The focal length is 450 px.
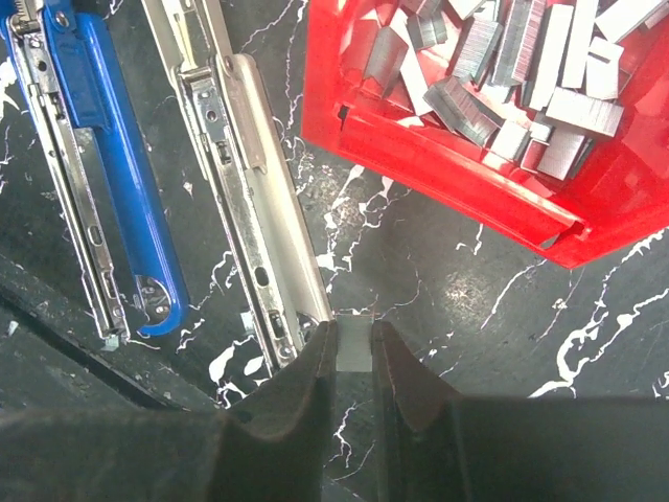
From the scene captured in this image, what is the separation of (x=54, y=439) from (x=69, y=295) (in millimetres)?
244

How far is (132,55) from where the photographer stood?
0.209 meters

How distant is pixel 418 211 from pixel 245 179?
7.9 centimetres

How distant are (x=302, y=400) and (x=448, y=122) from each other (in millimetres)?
137

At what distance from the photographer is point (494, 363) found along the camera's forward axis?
22.6 centimetres

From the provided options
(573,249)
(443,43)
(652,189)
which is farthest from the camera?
(443,43)

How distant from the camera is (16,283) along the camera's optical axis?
0.878 feet

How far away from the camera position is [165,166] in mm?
223

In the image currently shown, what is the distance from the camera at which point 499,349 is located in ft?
0.731

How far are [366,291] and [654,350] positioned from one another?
144mm

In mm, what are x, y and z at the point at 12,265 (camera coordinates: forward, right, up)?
(258, -177, -8)

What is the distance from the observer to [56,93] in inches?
7.53

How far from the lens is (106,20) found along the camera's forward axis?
206 millimetres

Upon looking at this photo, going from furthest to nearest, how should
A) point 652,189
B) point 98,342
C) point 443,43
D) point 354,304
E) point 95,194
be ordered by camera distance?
point 98,342 > point 354,304 > point 95,194 > point 443,43 > point 652,189

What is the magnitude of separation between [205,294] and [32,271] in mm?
97

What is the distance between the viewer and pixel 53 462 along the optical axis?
0.040 meters

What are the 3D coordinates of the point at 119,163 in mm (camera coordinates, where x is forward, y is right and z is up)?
(213, -98, 40)

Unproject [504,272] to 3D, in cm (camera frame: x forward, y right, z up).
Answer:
(21.1, 8.1, -1.0)

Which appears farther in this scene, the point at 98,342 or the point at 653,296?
the point at 98,342

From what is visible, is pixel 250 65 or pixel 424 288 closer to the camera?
pixel 250 65

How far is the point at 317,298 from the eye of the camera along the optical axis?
222 millimetres

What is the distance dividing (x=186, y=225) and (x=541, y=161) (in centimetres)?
16.8

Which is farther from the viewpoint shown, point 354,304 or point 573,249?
point 354,304
